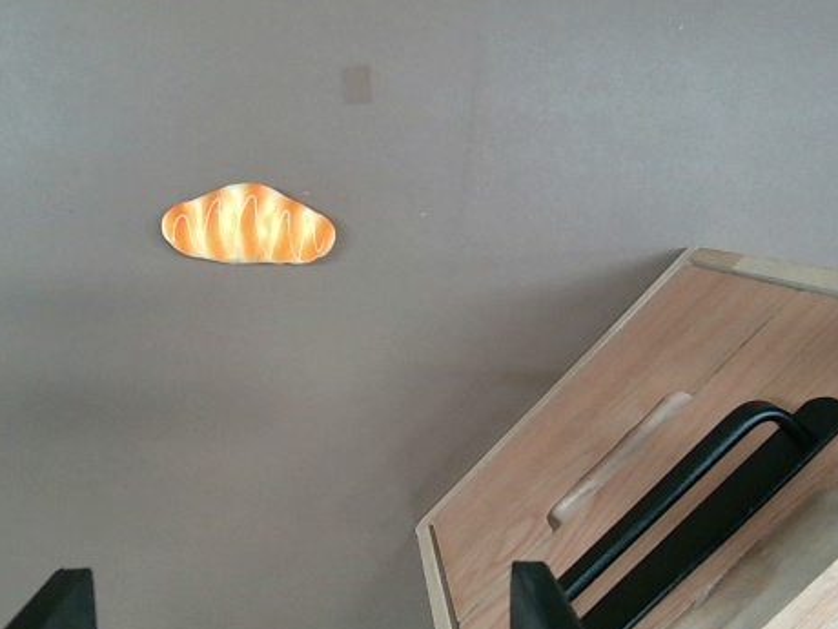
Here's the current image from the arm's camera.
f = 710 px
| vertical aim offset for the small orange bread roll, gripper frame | up: 5.8 cm |
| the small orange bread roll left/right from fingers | left: 7.2 cm |
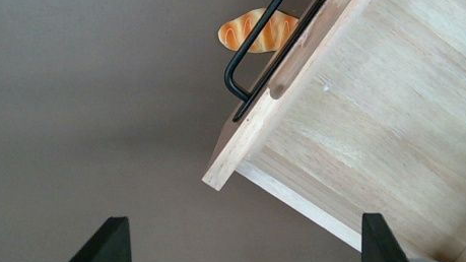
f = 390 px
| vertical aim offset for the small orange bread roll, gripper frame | up: 4.6 cm |
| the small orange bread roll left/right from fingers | left: 4.4 cm |
